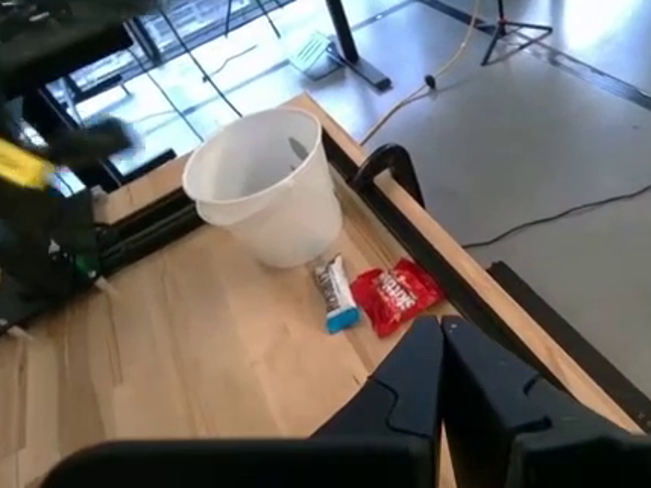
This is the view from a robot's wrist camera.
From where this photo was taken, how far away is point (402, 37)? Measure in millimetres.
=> 2742 millimetres
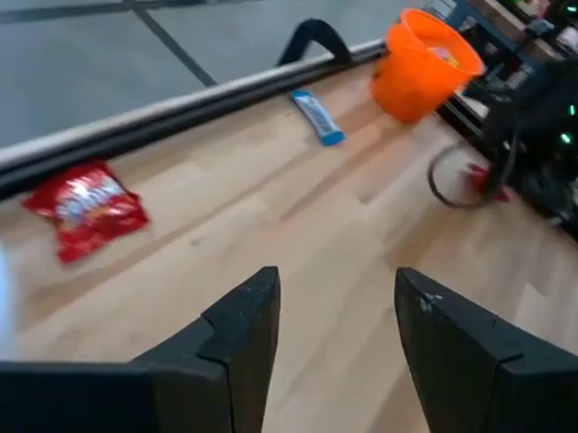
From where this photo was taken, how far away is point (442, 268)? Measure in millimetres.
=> 457 millimetres
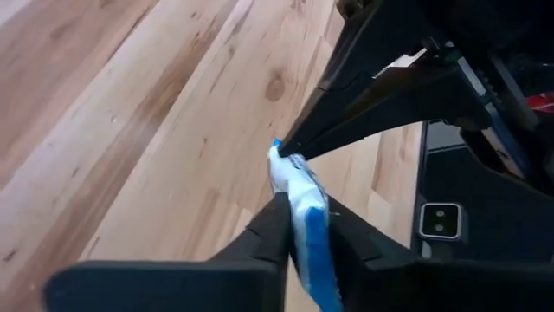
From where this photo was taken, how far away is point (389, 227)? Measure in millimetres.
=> 324 millimetres
